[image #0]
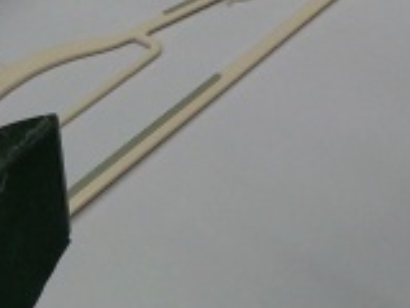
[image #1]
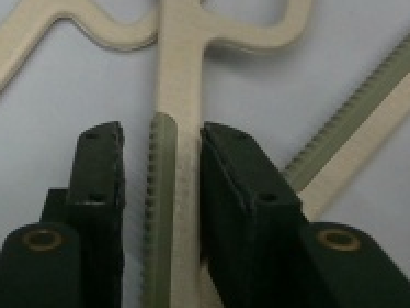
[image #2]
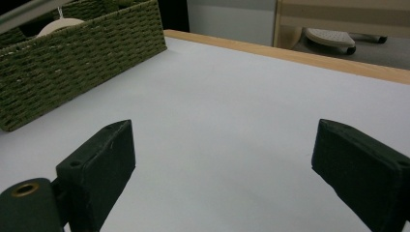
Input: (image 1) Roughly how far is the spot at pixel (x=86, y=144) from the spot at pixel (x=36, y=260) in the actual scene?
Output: Around 2.8 centimetres.
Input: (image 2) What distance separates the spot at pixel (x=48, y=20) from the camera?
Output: Depth: 54.6 centimetres.
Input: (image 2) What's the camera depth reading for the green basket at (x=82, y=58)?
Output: 40.2 centimetres, roughly.
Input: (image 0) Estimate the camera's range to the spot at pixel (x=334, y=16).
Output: The spot at pixel (x=334, y=16) sits about 35.4 centimetres away.
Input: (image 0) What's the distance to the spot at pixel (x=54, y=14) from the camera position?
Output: Depth: 40.1 centimetres.
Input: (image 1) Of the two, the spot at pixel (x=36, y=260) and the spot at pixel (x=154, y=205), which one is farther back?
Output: the spot at pixel (x=154, y=205)
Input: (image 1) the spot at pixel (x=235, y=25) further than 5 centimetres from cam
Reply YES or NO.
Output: YES
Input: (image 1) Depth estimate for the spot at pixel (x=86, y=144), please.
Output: Roughly 8.4 centimetres from the viewpoint.
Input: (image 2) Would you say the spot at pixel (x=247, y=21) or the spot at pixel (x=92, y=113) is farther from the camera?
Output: The spot at pixel (x=247, y=21).
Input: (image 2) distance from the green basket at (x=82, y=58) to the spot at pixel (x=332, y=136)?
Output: roughly 44.3 centimetres
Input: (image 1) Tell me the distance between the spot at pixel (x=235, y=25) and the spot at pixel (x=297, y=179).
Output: roughly 3.7 centimetres
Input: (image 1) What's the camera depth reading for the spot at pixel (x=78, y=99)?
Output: Estimated at 11.5 centimetres.
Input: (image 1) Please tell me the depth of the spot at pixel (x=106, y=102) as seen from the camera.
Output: It's about 11.6 centimetres away.
